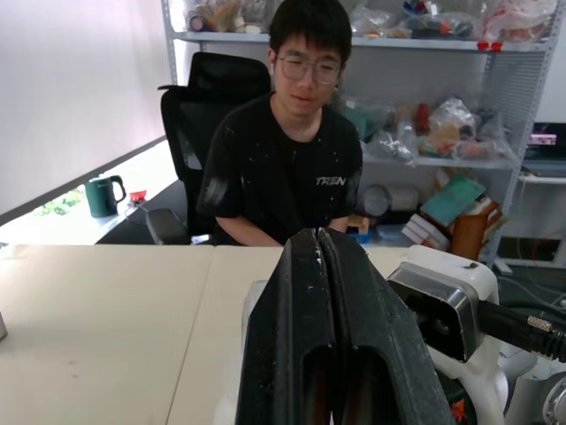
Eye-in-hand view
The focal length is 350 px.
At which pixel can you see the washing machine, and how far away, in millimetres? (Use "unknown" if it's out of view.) unknown
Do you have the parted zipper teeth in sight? No.
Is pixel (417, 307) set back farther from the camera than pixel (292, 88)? No.
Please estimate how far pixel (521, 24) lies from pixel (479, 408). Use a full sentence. Taking depth into account, pixel (521, 24) and pixel (479, 408) are 1605 millimeters apart.
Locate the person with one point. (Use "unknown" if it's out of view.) (301, 167)
